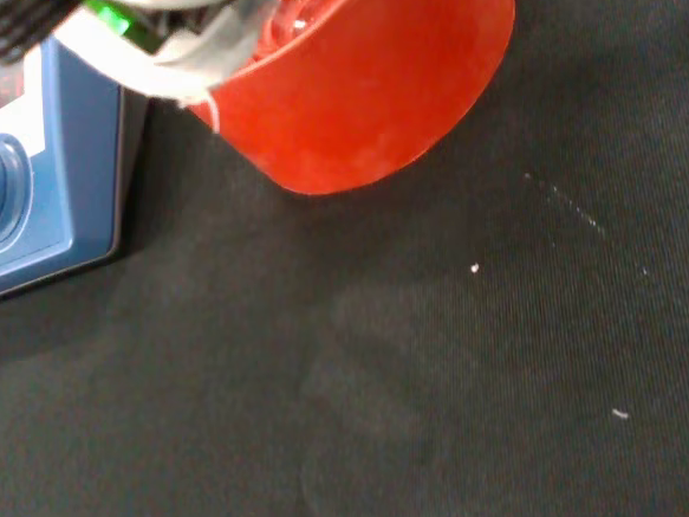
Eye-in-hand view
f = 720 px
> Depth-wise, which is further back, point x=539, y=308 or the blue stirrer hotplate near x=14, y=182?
The blue stirrer hotplate near x=14, y=182 lies farther out.
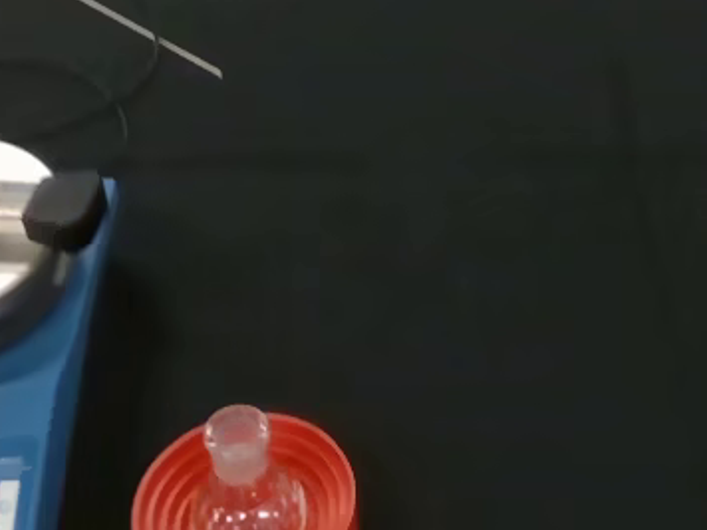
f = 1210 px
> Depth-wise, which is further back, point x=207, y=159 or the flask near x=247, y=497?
Point x=207, y=159 lies farther out.
